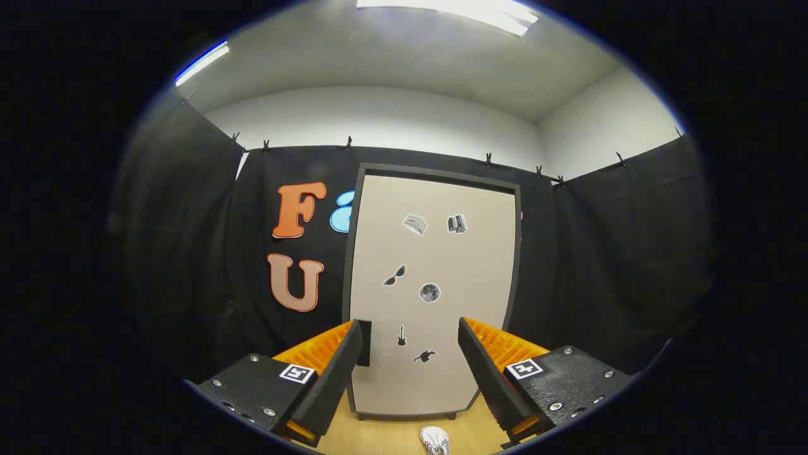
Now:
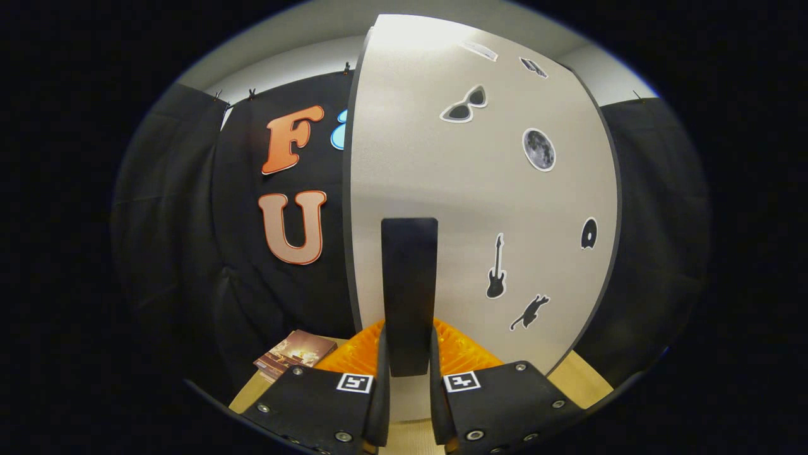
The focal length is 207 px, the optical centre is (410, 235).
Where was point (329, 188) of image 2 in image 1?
[327, 261]
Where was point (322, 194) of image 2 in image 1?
[320, 266]
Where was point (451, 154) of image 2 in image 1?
[385, 298]
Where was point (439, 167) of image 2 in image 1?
[380, 303]
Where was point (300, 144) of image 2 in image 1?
[306, 218]
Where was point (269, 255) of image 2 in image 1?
[273, 299]
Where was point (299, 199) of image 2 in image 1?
[302, 265]
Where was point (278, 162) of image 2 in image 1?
[286, 229]
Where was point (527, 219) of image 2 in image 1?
[418, 322]
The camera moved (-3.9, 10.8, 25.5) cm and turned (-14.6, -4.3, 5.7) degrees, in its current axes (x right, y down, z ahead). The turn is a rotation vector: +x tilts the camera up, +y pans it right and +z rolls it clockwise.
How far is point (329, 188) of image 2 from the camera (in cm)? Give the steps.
Match in image 1: (327, 261)
Lens distortion: too large to triangulate
Estimated depth ≈ 60.3 cm
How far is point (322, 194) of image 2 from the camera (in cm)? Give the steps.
Match in image 1: (320, 266)
Lens distortion: too large to triangulate
Estimated depth ≈ 60.0 cm
